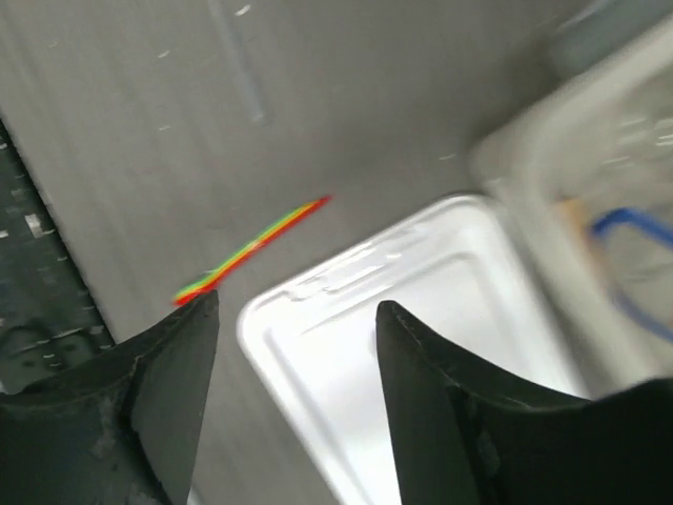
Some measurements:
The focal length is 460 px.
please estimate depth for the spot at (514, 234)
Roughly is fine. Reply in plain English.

Measured from the camera, the spot at (514, 234) is 34cm away.

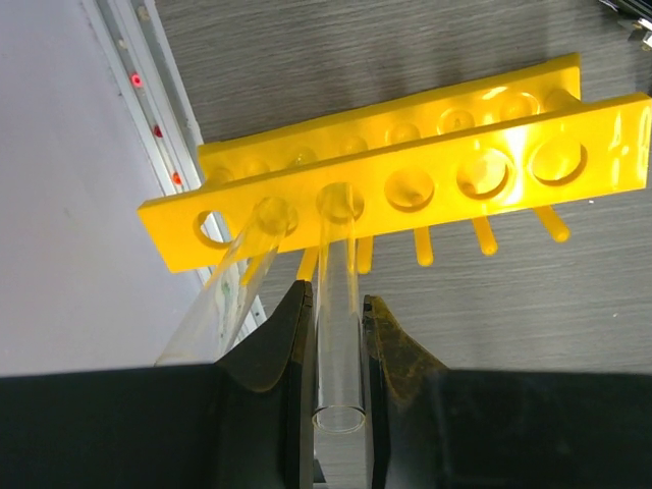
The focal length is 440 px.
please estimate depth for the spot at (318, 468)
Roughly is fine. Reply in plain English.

Measured from the camera, the spot at (318, 468) is 46cm away.

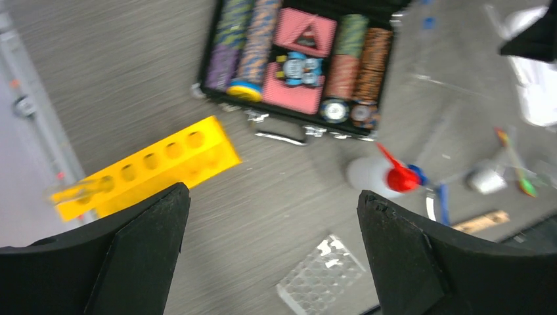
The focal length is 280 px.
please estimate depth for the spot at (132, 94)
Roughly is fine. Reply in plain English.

Measured from the camera, the spot at (132, 94) is 45cm away.

